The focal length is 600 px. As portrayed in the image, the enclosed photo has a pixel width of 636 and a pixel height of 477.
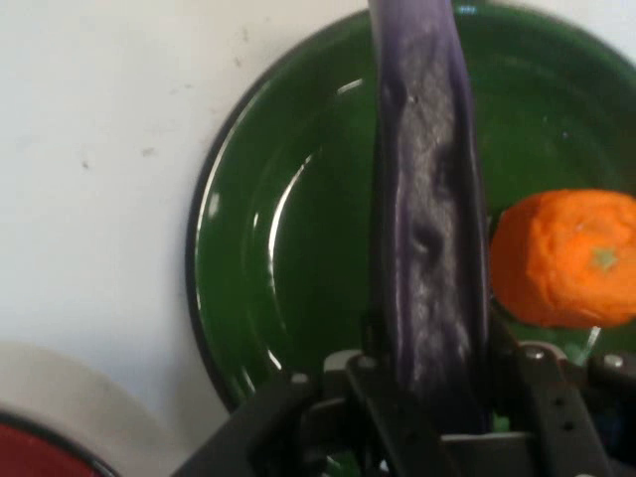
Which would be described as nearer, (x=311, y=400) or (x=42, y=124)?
(x=311, y=400)

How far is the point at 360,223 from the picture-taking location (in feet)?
0.911

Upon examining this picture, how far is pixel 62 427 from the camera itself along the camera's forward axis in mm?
272

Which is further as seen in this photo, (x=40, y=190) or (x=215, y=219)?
(x=40, y=190)

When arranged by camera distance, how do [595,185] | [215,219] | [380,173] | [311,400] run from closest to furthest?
[311,400]
[380,173]
[215,219]
[595,185]

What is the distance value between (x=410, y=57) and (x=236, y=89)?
5.59 inches

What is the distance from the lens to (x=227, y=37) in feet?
0.968

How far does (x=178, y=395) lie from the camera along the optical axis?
273 millimetres

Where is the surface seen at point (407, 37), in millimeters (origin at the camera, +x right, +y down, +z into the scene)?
(25, -56, 168)

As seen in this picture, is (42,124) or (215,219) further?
(42,124)

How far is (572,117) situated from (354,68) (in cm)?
10.5

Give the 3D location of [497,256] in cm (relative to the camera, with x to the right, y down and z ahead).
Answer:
(7.8, 0.8, 26.2)

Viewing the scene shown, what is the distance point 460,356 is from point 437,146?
5.6cm

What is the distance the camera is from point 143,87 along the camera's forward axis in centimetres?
29.1

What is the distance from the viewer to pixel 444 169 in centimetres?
16.3

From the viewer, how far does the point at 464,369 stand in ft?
0.505

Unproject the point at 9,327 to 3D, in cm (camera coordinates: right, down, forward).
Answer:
(-14.1, 4.1, 27.7)

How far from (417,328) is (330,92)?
0.501 feet

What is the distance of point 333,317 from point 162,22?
0.166 metres

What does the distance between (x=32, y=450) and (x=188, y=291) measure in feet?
0.287

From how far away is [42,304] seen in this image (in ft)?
0.914

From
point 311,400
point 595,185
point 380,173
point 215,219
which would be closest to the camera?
point 311,400

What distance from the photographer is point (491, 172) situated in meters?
0.284
